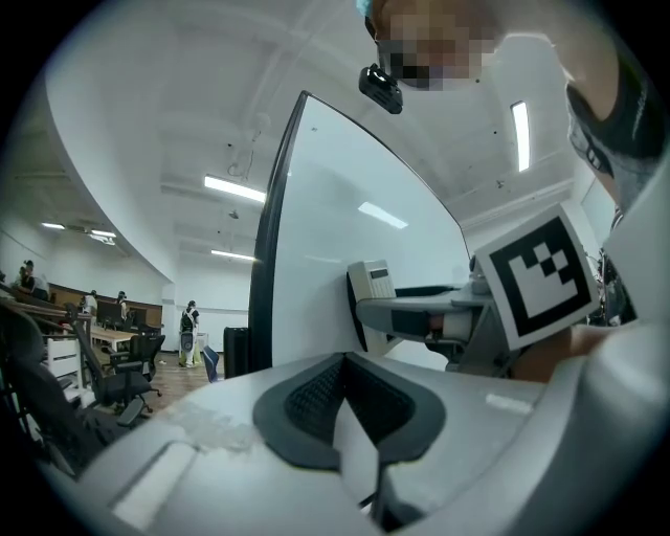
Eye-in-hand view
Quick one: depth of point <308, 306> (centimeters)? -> 18.4
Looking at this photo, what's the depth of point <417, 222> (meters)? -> 0.418
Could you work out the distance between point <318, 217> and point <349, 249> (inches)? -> 2.7
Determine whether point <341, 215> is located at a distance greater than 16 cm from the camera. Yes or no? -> Yes.
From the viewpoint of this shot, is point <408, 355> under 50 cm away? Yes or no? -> Yes.
